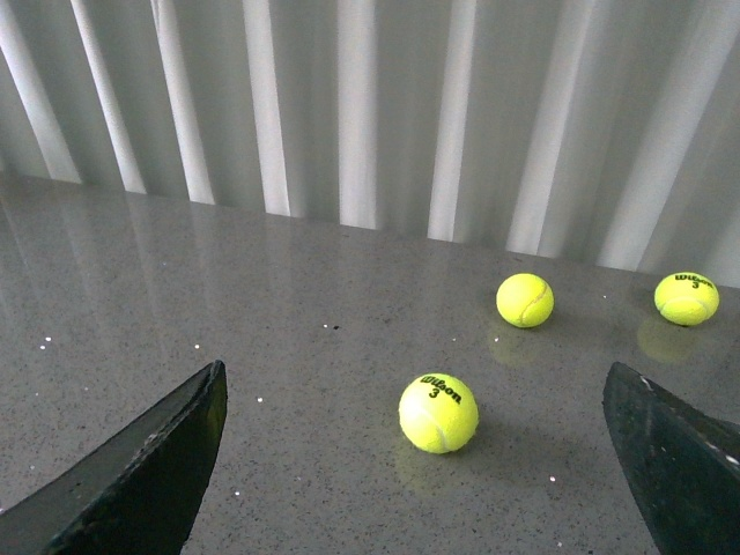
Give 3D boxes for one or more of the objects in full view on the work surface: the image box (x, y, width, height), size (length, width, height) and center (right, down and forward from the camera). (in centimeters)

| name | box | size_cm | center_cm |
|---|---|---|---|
| yellow tennis ball | [399, 373, 80, 80] | [5.7, 5.5, 5.6] | [5.7, 12.5, 39.2] |

